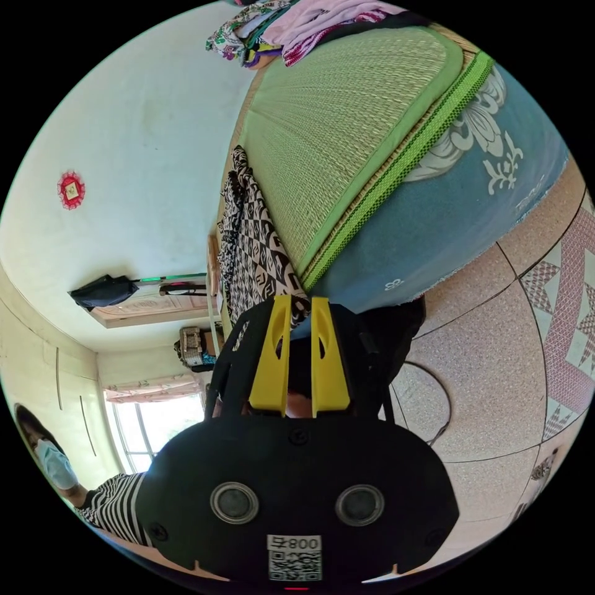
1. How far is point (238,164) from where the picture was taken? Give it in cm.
Roughly 40.2 centimeters.
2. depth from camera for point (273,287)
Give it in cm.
Roughly 24.9 centimeters.
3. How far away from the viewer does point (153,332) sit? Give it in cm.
Roughly 218.7 centimeters.
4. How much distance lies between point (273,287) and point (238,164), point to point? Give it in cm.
Roughly 44.4 centimeters.
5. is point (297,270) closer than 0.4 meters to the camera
Yes.
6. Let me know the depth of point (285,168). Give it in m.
Roughly 0.211 meters.
